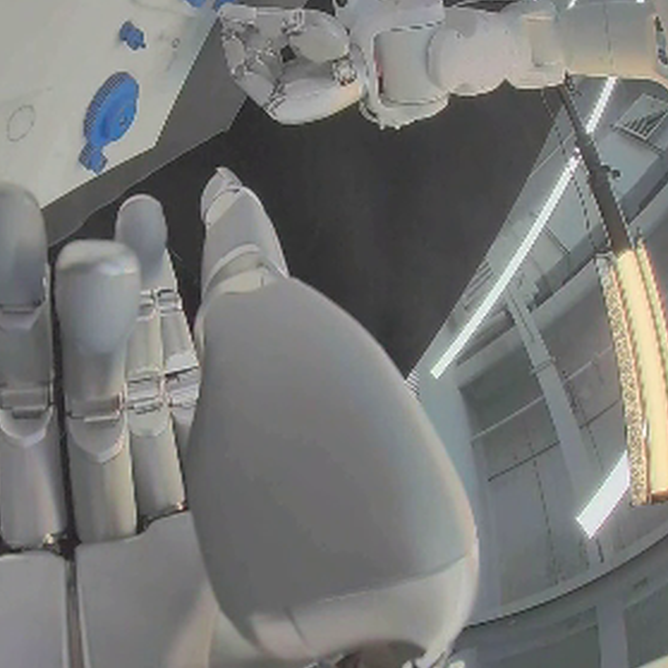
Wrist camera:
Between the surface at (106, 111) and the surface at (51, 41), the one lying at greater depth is the surface at (106, 111).
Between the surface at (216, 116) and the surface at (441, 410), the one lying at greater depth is the surface at (441, 410).
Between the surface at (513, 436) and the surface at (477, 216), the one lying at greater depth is the surface at (513, 436).
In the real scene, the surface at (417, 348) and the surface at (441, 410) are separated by 1.15 metres, point to point.
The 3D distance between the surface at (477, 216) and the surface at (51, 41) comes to 1.38 metres.
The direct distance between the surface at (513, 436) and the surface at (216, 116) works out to 2.85 metres.
